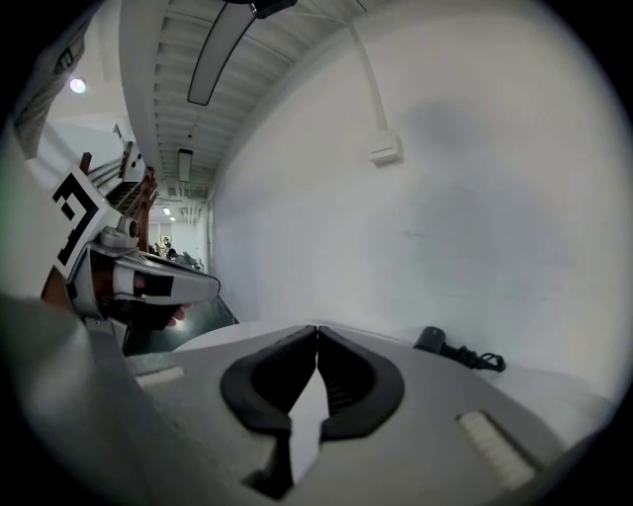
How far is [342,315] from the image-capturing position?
533 mm

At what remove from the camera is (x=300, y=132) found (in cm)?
65.3

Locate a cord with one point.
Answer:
(435,343)

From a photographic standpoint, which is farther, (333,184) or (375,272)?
(333,184)

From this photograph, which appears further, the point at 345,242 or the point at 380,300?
the point at 345,242

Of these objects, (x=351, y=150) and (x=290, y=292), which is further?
(x=290, y=292)

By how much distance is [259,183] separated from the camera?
97.2 cm

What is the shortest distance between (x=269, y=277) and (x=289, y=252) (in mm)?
276

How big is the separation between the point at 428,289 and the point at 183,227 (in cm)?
580.1

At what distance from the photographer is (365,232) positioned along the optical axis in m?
0.460

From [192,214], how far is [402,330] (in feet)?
18.230

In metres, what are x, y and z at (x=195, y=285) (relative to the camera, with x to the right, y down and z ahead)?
(-0.122, 0.032, 0.123)

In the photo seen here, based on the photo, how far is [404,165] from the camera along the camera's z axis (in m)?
0.357

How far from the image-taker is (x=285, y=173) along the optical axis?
29.43 inches

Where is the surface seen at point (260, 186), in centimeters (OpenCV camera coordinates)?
(-40.3, -47.4, 96.2)

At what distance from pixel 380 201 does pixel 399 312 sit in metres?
0.339

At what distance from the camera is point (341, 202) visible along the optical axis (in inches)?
20.24

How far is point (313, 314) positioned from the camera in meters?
0.645
